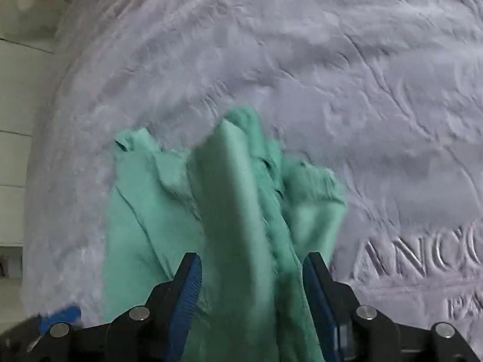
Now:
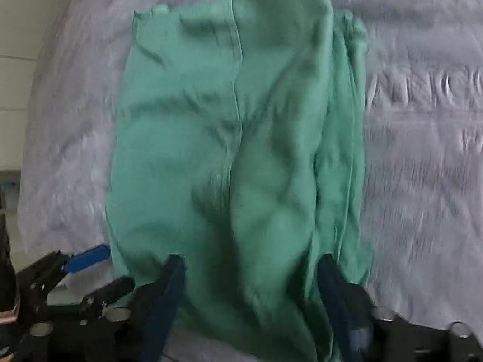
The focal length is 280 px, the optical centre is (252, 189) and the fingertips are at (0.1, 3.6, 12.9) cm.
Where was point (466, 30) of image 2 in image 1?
[463, 175]
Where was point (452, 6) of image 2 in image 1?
[450, 145]
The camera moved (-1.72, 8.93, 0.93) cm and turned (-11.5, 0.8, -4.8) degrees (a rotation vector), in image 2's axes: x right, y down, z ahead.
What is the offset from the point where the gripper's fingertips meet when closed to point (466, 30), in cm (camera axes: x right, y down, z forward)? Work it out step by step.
Same point in image 1: (463, 175)
Lens distortion: too large to triangulate
Depth by eye ~ 13.0 cm
Right of the camera ~ 15.3 cm
Down from the camera ~ -11.4 cm
Offset = (right, down, depth) - fingertips = (15.3, -11.4, 13.0) - (0.1, 3.6, 12.9) = (15.2, -15.0, 0.1) cm
Between the fingers? no
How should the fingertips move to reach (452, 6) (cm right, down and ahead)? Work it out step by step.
Same point in image 1: (450, 145)
Lens distortion: too large to triangulate
Depth by eye ~ 13.2 cm
Right of the camera ~ 14.8 cm
Down from the camera ~ -13.5 cm
Offset = (right, down, depth) - fingertips = (14.8, -13.5, 13.2) - (0.1, 3.6, 12.9) = (14.7, -17.1, 0.3) cm
Between the fingers? no
